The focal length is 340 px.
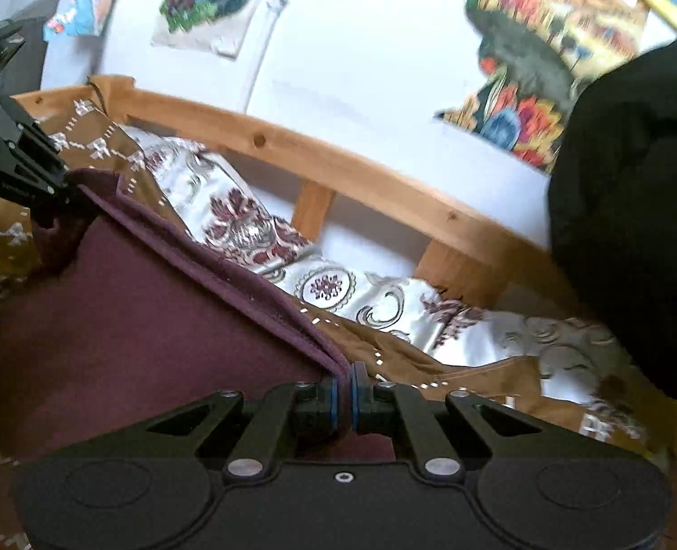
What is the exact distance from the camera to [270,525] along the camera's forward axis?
0.040 meters

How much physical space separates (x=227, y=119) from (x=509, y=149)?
0.408m

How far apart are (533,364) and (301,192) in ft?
1.174

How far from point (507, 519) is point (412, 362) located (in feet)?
0.839

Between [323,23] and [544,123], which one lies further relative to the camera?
[323,23]

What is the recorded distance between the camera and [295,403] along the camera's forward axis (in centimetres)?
8.8

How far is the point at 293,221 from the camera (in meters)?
0.475

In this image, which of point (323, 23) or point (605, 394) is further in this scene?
point (323, 23)

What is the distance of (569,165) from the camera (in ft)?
0.587

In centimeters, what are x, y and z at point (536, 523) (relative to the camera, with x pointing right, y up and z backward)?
(3.1, -3.8, -3.4)

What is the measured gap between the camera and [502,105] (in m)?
0.373

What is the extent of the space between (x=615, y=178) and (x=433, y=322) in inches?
10.12

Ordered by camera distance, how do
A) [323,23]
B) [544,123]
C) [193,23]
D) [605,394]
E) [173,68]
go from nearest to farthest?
[605,394] < [544,123] < [323,23] < [193,23] < [173,68]

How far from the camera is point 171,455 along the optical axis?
0.053 m

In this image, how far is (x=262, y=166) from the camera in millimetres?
488

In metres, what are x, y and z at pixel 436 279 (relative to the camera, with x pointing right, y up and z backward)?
(0.129, -0.006, -0.431)

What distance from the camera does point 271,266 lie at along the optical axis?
0.411 m

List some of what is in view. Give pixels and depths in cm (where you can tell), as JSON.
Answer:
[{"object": "white wall", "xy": [363, 69], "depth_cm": 41.8}, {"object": "dark sleeve", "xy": [634, 204]}, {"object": "maroon garment", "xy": [138, 330]}]
